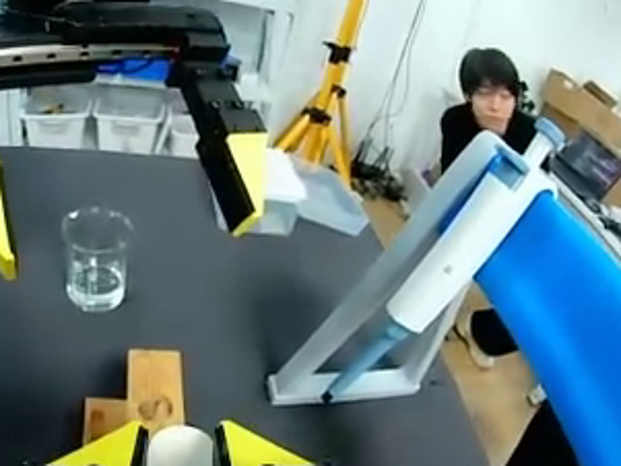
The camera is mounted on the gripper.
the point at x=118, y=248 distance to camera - 34.3 cm.
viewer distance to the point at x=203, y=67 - 18.4 cm.
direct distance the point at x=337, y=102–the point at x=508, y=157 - 217.5 cm.
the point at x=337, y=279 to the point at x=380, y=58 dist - 219.5 cm.
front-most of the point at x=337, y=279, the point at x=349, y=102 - The point at x=337, y=279.
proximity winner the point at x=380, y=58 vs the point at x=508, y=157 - The point at x=508, y=157.
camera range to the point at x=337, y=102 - 228.3 cm.
